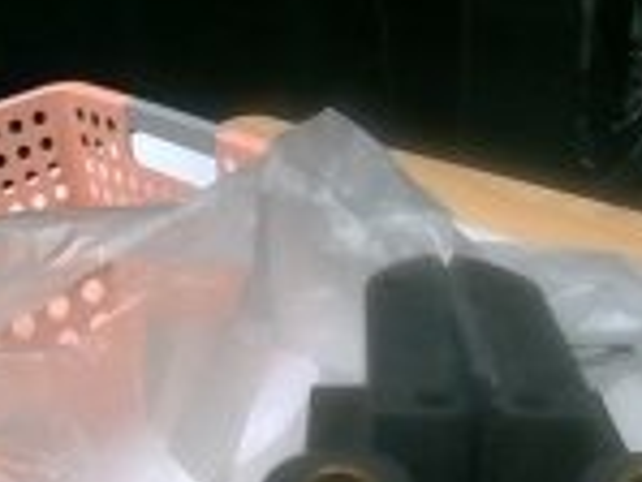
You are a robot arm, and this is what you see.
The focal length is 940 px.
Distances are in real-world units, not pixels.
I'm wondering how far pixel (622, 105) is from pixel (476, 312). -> 77.2 in.
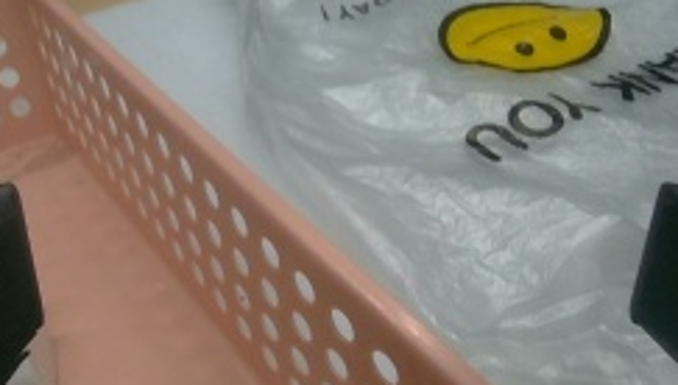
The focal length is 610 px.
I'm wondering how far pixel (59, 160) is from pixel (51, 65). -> 1.9 in.
